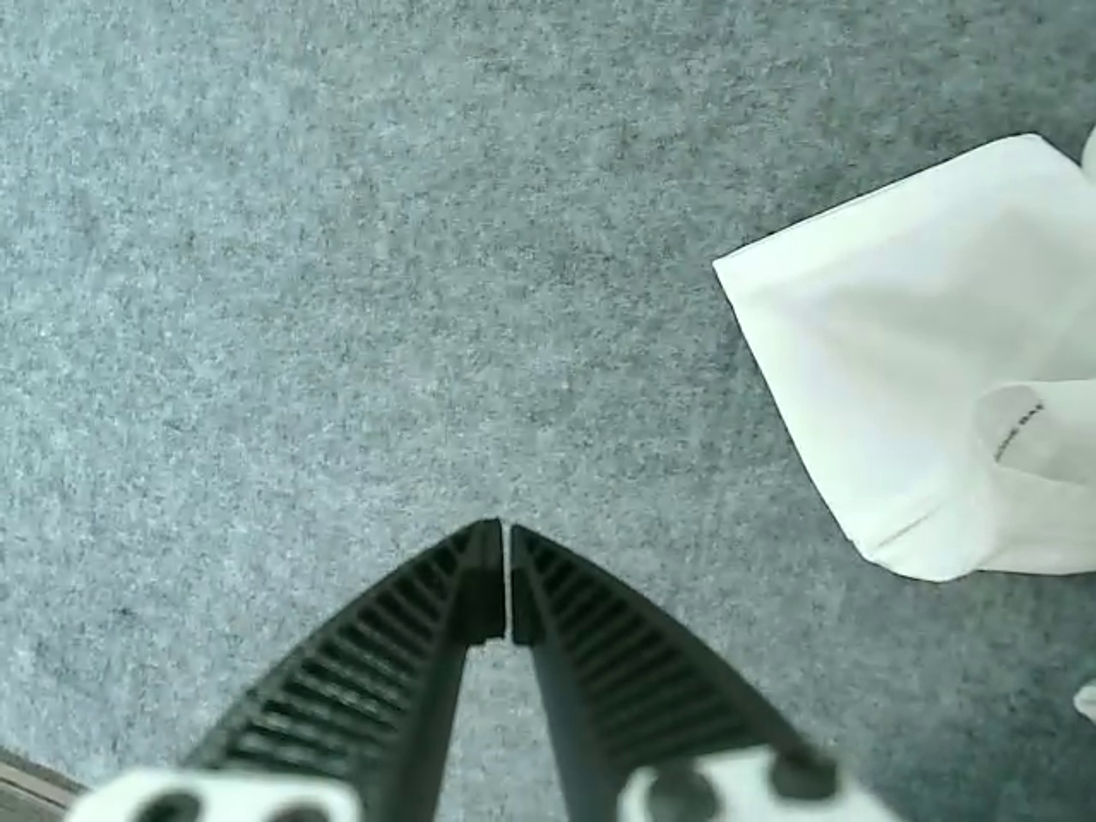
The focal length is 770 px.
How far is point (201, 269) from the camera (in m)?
0.316
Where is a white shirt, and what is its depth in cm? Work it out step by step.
Pixel: (925, 379)
Opposite edges: (903, 181), (926, 579)
Size in the image = sqrt((926 - 903)**2 + (579 - 181)**2) = 399 px
True size ~ 13.0 cm
Distance = focal length * true size / size in the image = 770 * 13.0 / 399 = 25.1 cm
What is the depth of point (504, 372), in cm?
28.8
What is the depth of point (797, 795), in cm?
7.3
